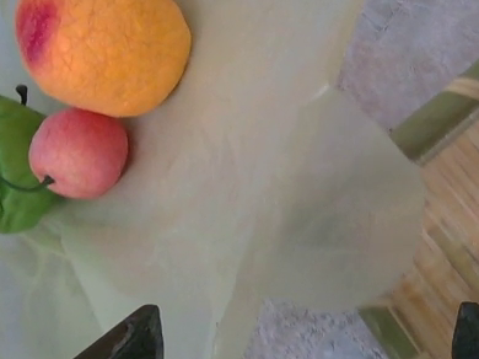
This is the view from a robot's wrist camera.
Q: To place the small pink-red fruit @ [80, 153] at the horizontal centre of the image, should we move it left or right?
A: Right
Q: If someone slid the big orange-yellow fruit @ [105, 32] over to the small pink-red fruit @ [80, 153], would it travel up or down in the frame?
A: Down
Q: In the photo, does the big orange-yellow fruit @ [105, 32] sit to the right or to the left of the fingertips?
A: Left
